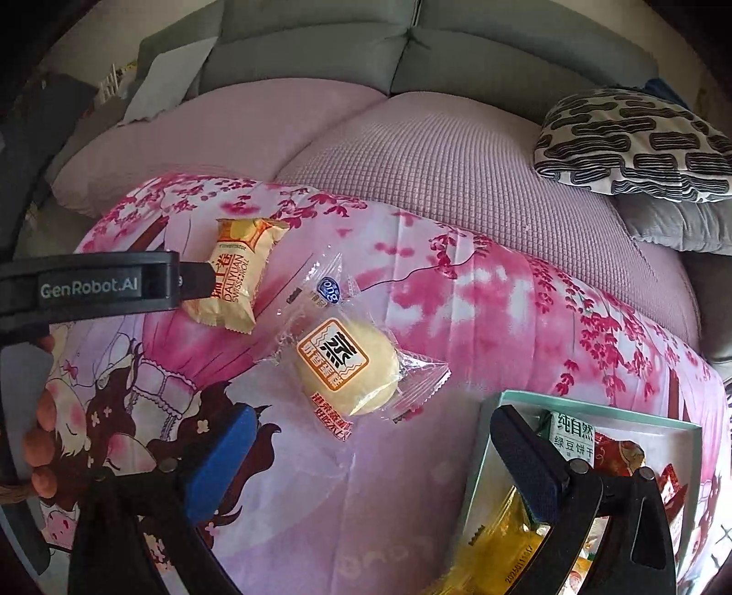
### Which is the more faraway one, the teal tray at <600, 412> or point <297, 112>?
Point <297, 112>

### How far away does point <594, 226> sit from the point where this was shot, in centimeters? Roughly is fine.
About 26 cm

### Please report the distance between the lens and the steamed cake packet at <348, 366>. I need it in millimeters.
About 137 mm

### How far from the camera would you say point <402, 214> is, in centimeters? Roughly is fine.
About 25 cm

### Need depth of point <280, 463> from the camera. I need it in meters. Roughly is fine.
About 0.14 m

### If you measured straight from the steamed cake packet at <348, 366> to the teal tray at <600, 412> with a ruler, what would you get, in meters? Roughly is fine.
About 0.17 m

